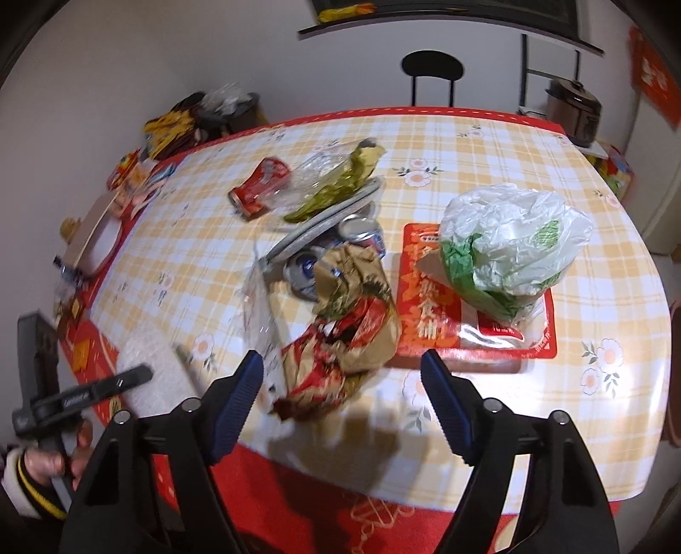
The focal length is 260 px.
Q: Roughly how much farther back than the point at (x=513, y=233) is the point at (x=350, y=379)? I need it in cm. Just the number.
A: 4.8
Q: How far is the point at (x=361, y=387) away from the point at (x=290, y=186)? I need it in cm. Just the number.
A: 29.1
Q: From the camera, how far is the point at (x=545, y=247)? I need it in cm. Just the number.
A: 11.4
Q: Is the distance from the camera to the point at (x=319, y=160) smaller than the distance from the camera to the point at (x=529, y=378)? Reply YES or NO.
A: NO
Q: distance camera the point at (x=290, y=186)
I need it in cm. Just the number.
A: 36.5
